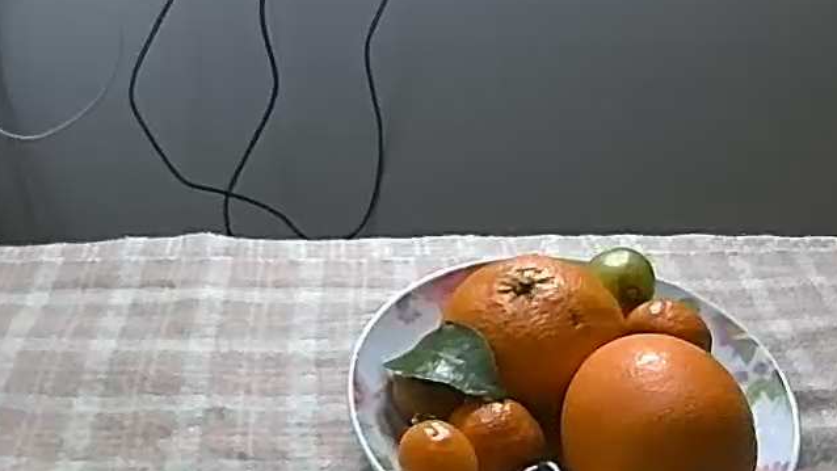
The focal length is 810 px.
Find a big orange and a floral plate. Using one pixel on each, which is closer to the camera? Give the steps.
Big orange: at (659, 437), depth ≈ 23.7 cm
Floral plate: at (773, 385), depth ≈ 31.9 cm
Comparison: 23.7 < 31.9
Closer: big orange
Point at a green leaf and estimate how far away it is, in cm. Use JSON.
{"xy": [449, 360], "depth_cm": 29.4}
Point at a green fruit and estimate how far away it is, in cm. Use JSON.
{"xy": [623, 270], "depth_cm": 34.8}
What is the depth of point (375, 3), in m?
0.630
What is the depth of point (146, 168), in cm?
66.4
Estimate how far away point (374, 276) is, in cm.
41.8
